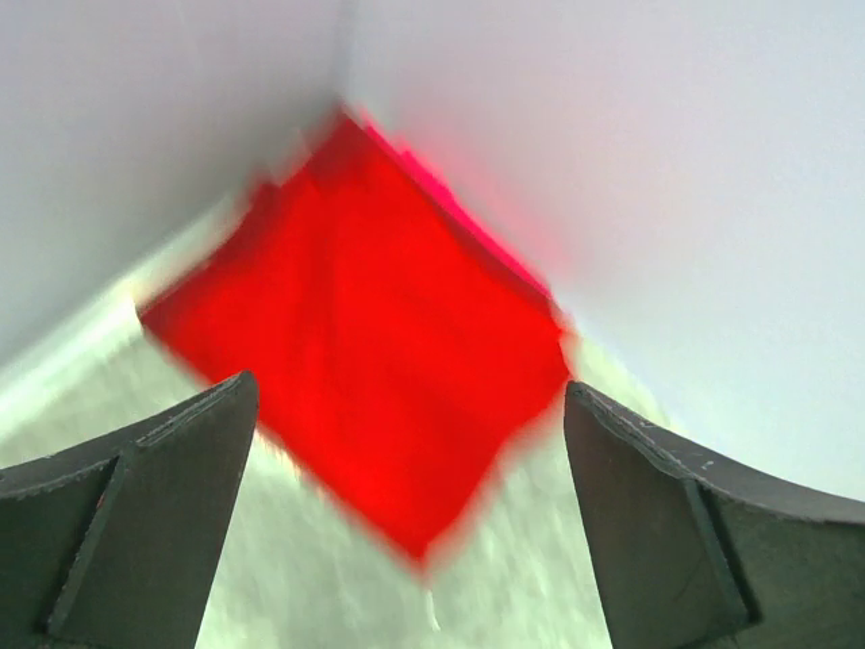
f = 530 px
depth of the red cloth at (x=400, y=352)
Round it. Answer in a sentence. From the viewpoint of this photo, the red cloth is 42 centimetres away.
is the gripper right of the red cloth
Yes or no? Yes.
